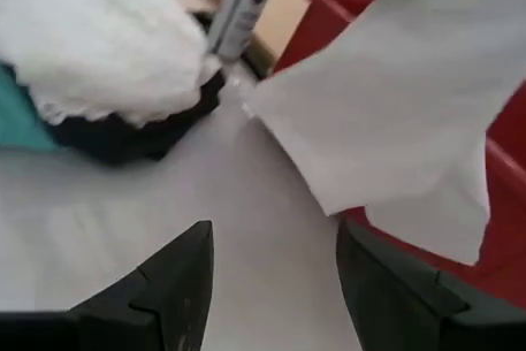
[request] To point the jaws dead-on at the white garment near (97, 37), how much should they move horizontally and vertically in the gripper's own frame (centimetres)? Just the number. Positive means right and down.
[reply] [-15.8, -5.5]
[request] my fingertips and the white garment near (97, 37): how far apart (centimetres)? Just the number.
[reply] 34.9
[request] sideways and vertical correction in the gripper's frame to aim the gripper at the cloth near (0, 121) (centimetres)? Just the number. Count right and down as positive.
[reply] [-25.3, 2.4]
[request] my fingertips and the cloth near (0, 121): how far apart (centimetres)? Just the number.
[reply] 36.9
